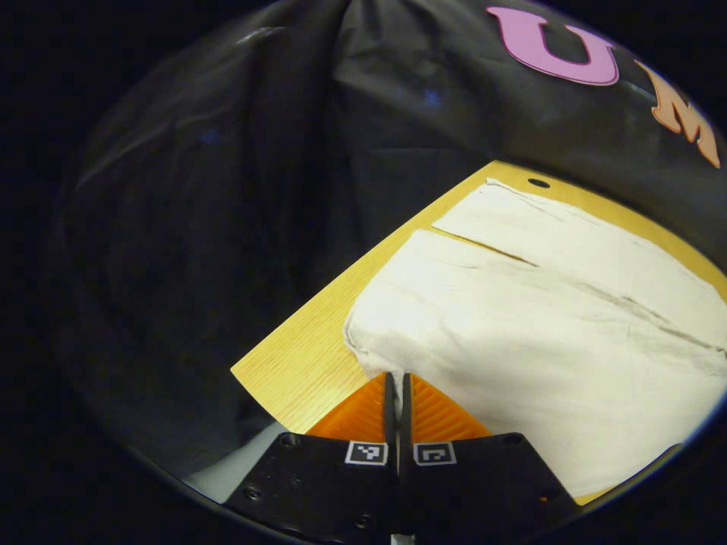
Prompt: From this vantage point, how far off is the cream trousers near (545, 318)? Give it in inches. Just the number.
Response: 5.8

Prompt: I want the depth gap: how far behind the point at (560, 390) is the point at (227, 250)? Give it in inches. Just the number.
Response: 12.7

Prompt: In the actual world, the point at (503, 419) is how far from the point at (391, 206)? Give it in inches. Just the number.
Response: 28.6

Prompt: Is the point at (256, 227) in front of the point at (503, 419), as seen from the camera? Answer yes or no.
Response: no

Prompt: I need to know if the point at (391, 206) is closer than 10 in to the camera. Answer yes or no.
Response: no

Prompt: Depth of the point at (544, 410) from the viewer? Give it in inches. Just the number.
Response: 3.8

